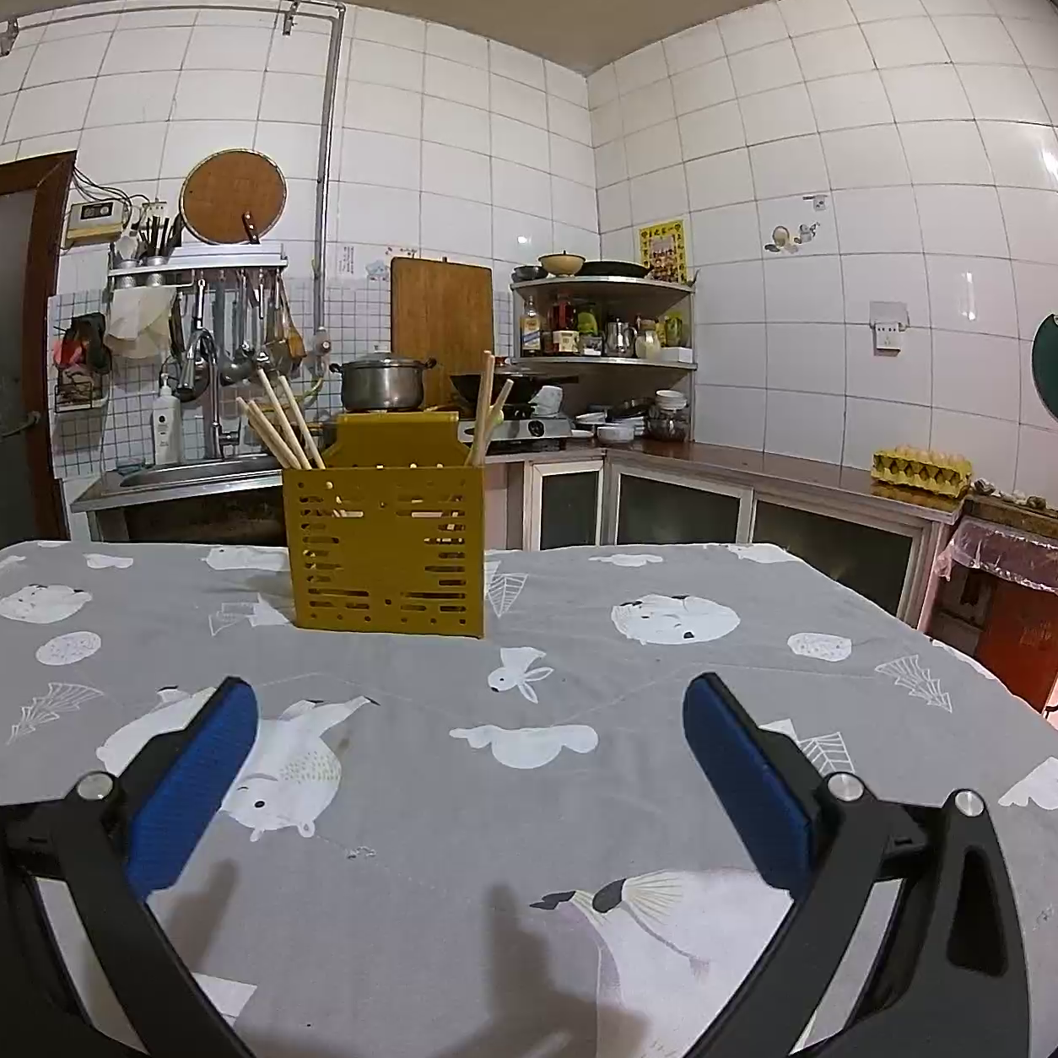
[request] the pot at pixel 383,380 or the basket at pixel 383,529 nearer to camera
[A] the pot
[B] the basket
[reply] [B] the basket
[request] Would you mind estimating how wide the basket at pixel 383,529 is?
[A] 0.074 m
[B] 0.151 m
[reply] [B] 0.151 m
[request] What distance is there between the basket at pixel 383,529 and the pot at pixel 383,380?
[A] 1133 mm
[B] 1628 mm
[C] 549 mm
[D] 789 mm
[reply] [A] 1133 mm
